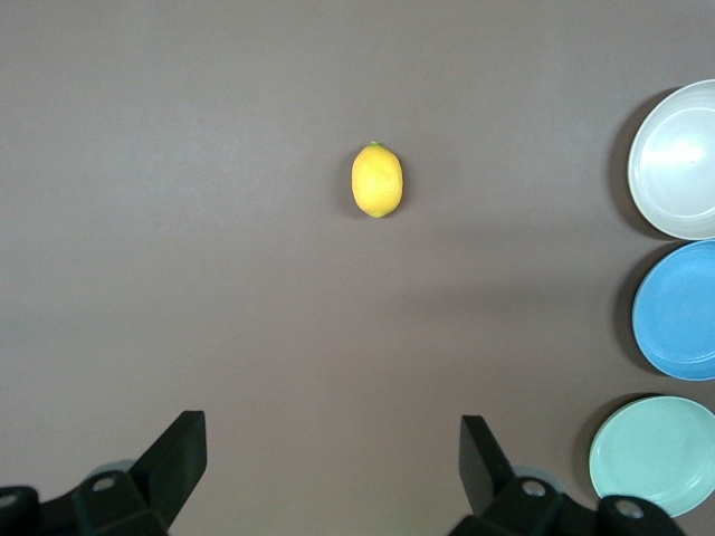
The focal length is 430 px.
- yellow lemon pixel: column 377, row 180
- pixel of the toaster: Not found
